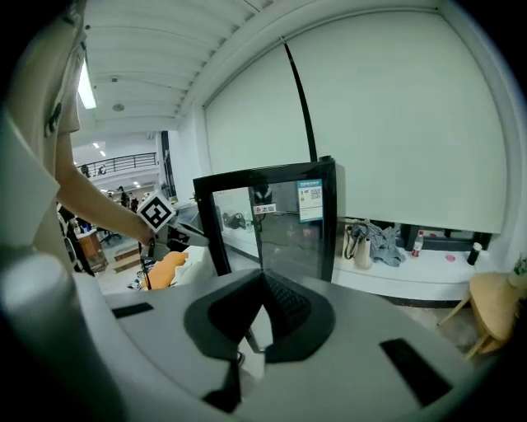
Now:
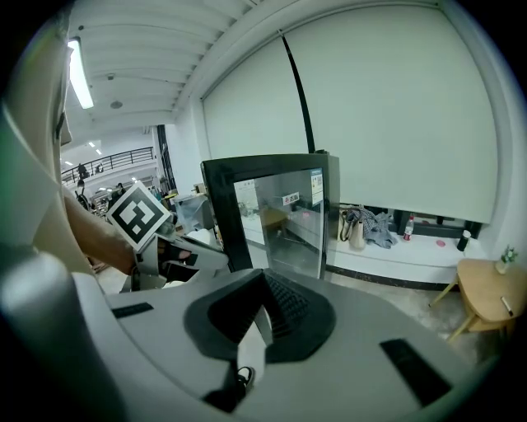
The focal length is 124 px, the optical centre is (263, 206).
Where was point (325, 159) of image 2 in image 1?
[329, 168]
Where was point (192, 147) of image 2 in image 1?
[192, 154]
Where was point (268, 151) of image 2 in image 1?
[268, 160]
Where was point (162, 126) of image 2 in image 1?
[166, 132]
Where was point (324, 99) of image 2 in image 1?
[327, 106]
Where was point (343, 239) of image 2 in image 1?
[348, 257]
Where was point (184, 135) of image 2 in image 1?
[186, 142]
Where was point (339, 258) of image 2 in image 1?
[344, 277]
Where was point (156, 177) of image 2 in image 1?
[157, 183]
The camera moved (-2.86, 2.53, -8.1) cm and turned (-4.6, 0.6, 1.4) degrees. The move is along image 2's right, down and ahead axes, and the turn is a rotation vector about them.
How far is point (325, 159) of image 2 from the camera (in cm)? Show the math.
Same point in image 1: (329, 168)
Lens distortion: too large to triangulate
Estimated depth ≈ 33.9 cm
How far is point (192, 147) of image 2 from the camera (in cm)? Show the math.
Same point in image 1: (192, 154)
Lens distortion: too large to triangulate
Estimated depth ≈ 201.5 cm
